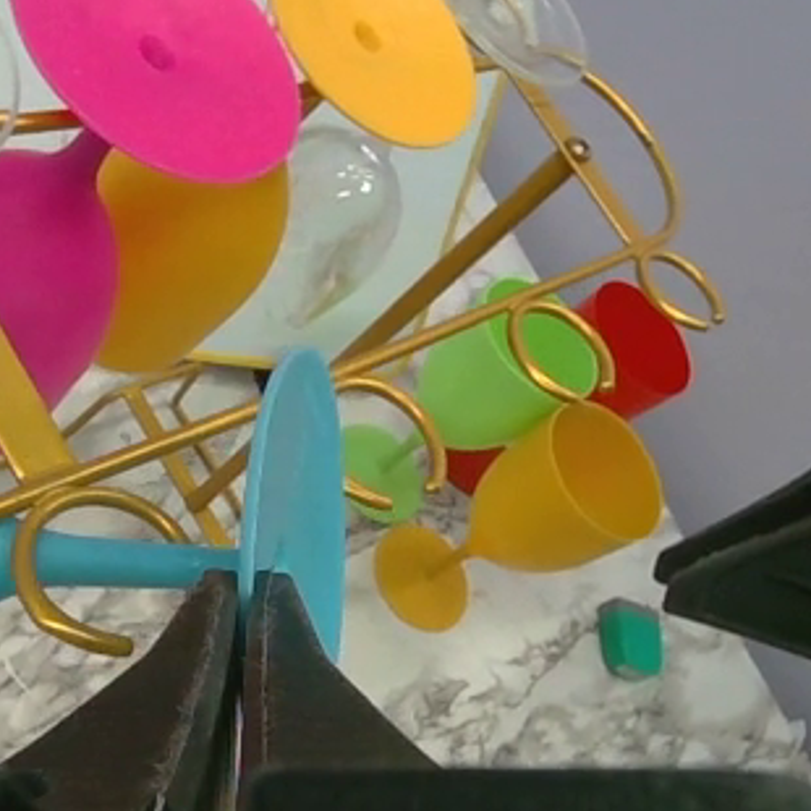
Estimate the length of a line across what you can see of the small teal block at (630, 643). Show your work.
Actual span ≈ 5.7 cm
Opposite edges: (630, 600), (630, 678)
Span in pixels = 678 - 600 = 78 px
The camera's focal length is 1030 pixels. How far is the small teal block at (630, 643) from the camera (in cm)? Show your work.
Distance from the camera = focal length × actual span / span in pixels = 1030 × 5.7 / 78 = 75.3 cm
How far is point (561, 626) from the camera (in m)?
0.724
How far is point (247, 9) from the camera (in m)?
0.260
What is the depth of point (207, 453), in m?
0.627
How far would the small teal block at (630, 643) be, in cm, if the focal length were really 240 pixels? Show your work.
Distance from the camera = focal length × actual span / span in pixels = 240 × 5.7 / 78 = 17.5 cm
